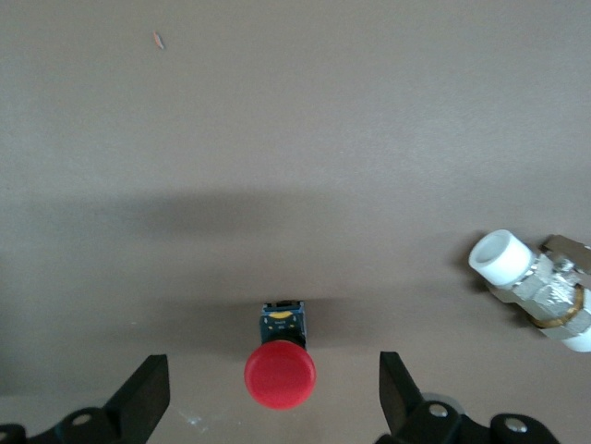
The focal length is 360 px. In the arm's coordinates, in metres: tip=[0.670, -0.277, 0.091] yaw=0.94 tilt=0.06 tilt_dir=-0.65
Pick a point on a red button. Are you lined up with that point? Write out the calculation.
Red button: at (280, 370)
Spot straight below the gripper: (284, 290)
Offset right in the picture ≈ 0.000 m
Offset up in the picture ≈ -0.020 m
Picture right, in the arm's axes = (cos(yaw), sin(yaw)) = (cos(0.94), sin(0.94)) = (0.590, 0.808)
Picture up, in the arm's axes = (-sin(yaw), cos(yaw)) = (-0.808, 0.590)
Move = offset right * picture right + offset up * picture up = 0.000 * (0.590, 0.808) + (-0.020) * (-0.808, 0.590) = (0.016, -0.012) m
Goal = tip + move = (0.670, -0.277) + (0.016, -0.012) = (0.686, -0.289) m
Distance to move = sqrt(0.016^2 + (-0.012)^2) = 0.02000 m
Lined up (within 0.02 m)? 0.02000 >= 0.02, so no
